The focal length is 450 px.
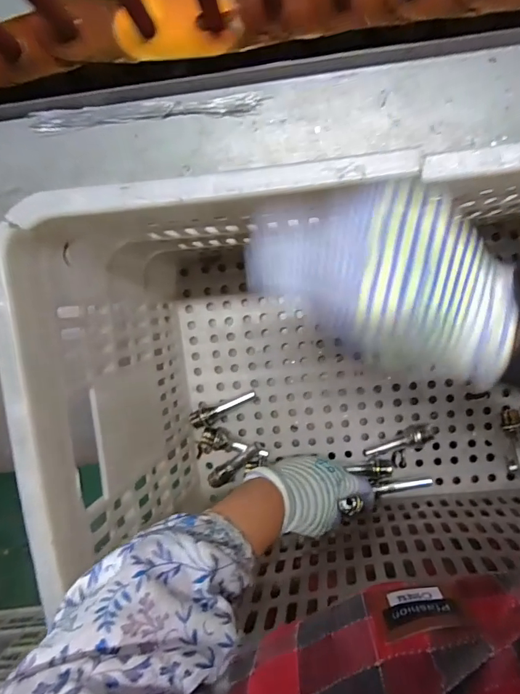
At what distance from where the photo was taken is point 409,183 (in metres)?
0.246

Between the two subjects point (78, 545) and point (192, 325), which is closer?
point (78, 545)

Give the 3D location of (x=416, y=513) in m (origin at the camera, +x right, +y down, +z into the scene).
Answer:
(0.173, 0.184, 0.480)

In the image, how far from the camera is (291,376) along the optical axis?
555 millimetres

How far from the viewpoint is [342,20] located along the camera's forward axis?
0.330 metres

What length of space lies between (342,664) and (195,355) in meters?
0.408

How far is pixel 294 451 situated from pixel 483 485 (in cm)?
23.7

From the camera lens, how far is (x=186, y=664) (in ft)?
0.884

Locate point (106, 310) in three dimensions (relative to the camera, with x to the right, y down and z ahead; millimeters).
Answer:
(-131, -32, 398)

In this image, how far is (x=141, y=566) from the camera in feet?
0.972

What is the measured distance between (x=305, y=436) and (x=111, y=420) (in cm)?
25.3

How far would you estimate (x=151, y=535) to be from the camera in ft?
1.050

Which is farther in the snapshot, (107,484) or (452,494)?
(452,494)

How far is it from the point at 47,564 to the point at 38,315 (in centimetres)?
16.5

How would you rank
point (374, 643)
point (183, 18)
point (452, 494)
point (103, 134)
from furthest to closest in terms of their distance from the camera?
point (452, 494) > point (103, 134) > point (183, 18) > point (374, 643)

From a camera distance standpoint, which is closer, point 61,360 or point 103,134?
point 61,360

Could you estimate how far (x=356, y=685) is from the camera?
0.184m

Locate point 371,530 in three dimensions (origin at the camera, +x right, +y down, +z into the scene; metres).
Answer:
(0.116, 0.189, 0.451)

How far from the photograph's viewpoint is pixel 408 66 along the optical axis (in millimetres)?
344

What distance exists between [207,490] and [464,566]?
0.322m

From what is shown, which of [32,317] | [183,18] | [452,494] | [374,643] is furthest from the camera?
[452,494]

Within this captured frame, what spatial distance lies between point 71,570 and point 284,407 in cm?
29.8

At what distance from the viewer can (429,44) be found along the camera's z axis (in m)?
0.337
